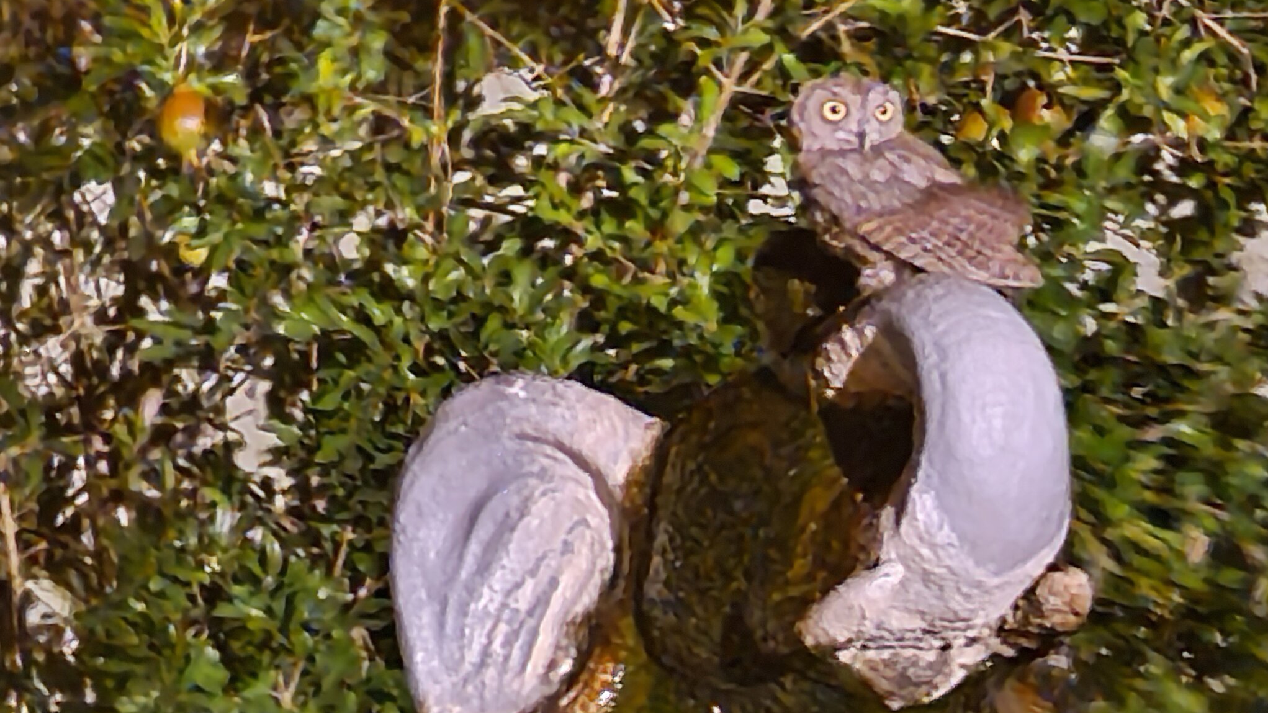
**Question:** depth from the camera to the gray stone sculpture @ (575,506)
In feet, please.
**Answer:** Somewhere near 4.0 feet.

